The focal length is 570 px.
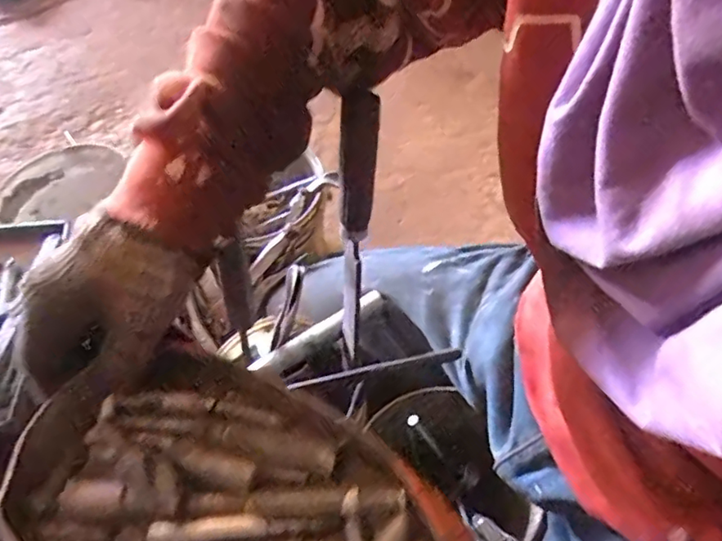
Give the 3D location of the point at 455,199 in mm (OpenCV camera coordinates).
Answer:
(154, -114, 925)

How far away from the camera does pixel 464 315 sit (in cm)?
54.9

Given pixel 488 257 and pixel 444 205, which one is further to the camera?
pixel 444 205

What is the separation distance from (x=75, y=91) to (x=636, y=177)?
112.4 centimetres

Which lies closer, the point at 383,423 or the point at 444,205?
the point at 383,423

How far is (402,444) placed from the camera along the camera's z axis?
546 millimetres

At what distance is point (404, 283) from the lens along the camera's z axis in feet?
1.935

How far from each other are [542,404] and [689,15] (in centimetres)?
31.4

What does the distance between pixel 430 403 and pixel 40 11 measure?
1.175 meters

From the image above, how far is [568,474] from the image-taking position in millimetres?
398

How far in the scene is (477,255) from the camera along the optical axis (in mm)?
579

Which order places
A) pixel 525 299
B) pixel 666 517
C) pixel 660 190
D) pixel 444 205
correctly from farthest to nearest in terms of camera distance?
pixel 444 205 → pixel 525 299 → pixel 666 517 → pixel 660 190

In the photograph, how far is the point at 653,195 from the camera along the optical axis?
225 mm

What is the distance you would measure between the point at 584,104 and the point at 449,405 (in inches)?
14.88

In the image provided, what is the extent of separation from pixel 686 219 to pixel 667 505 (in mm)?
242

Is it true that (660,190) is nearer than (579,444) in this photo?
Yes

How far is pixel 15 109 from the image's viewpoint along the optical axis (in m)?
1.052

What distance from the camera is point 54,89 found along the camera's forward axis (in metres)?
1.092

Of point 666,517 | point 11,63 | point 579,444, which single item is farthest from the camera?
point 11,63

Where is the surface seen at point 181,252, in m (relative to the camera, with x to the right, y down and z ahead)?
(-0.103, -0.010, 0.329)

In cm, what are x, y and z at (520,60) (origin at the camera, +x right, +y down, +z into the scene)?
(8.6, -11.3, 30.6)

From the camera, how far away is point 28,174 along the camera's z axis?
0.759m

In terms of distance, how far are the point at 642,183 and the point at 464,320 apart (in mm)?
330
